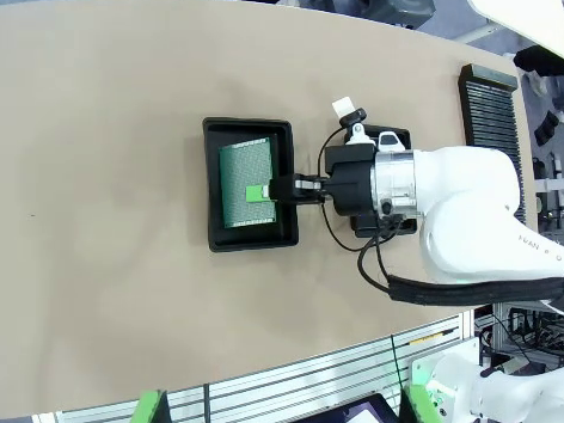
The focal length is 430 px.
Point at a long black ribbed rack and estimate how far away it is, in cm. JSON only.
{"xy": [490, 110], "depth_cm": 84.5}
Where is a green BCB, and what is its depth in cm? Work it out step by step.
Location: (243, 182)
Opposite edges: (244, 142), (250, 225)
Span in the image = √((250 − 244)² + (225 − 142)²) = 83 px
True span ≈ 12.5 cm
Distance = focal length × true span ÷ span in the image = 430 × 12.5 ÷ 83 = 64.8 cm
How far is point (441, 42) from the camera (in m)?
0.80
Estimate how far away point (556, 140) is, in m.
2.58
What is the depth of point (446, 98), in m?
0.81
